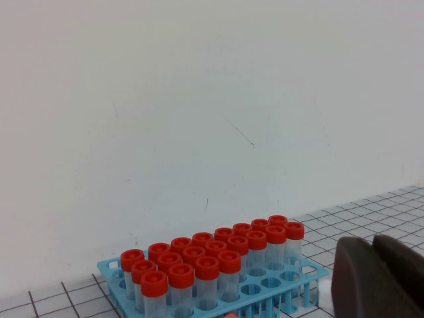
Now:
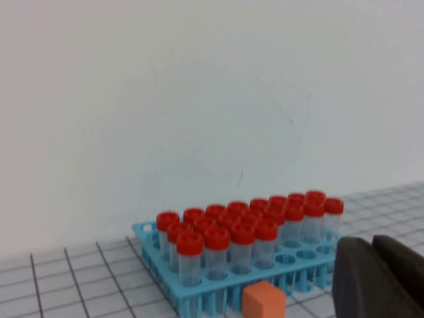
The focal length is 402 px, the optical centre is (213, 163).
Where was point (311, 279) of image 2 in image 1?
[277, 306]
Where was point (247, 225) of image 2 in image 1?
[211, 259]
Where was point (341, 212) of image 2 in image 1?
[302, 237]
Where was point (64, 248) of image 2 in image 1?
[28, 291]
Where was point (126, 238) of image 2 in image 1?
[93, 276]
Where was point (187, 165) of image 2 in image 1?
[152, 197]
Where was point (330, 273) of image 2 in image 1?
[296, 298]
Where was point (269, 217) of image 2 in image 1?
[233, 248]
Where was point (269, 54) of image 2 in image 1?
[225, 84]
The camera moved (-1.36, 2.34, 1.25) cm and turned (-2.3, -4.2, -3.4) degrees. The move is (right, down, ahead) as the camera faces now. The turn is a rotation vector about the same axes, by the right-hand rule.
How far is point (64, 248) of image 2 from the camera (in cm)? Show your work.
In image 1: (28, 291)
Lens distortion: small
Corrected for the turn = (28, 291) rotated by (2.3, 4.2, 3.4) degrees = (58, 260)
Parallax in y = 260 - 248 = 12 px
Pixels from centre = 260 - 163 = 97 px
Depth = (focal length * move down - pixels from centre * move ahead) / parallax = (402 * 2.34 - 97 * 1.25) / 12 = (940.68 - 121.25) / 12 = 819.43 / 12 = 68.3 cm
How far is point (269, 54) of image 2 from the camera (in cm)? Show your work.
In image 1: (225, 84)
Lens distortion: small
Corrected for the turn = (225, 84) rotated by (2.3, 4.2, 3.4) degrees = (260, 68)
Parallax in y = 68 - 54 = 14 px
Pixels from centre = 68 - 163 = -95 px
Depth = (focal length * move down - pixels from centre * move ahead) / parallax = (402 * 2.34 - (-95) * 1.25) / 14 = (940.68 - (-118.75)) / 14 = 1059.43 / 14 = 75.7 cm
